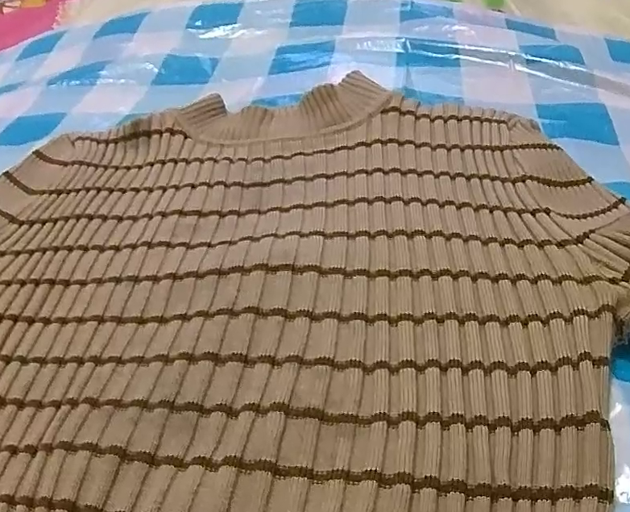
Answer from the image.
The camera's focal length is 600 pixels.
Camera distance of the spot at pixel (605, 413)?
about 19.1 cm
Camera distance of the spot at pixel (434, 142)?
about 35.6 cm
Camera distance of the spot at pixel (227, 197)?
about 34.3 cm
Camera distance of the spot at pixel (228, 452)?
about 20.2 cm
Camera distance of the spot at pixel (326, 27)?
about 57.8 cm
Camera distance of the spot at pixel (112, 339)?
about 27.0 cm
